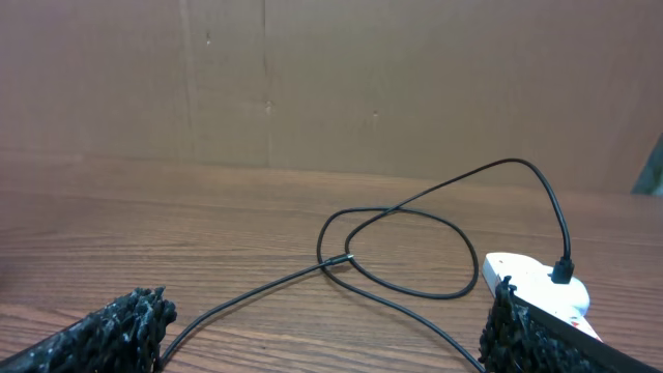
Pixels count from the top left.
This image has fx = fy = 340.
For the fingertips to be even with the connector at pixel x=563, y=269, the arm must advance 158 millimeters.
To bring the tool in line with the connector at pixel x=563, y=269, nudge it right.
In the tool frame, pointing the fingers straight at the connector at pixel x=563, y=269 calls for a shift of 199 millimeters to the right and 113 millimeters down.
